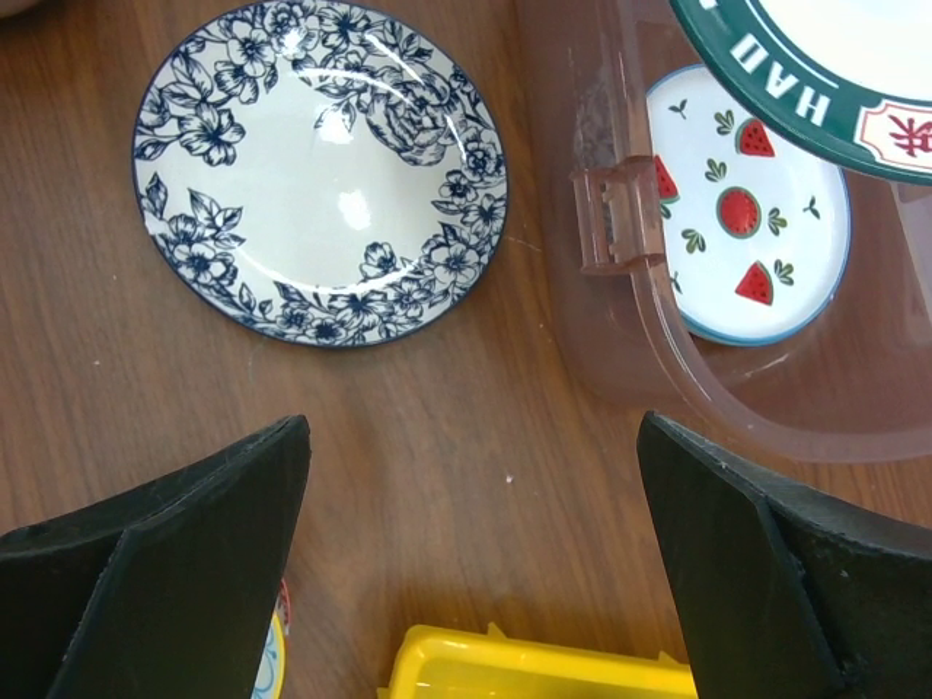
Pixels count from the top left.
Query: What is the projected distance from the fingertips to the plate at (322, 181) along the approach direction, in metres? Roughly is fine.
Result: About 0.23 m along the axis.
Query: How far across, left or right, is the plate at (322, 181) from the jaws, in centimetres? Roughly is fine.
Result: It's 9 cm to the left.
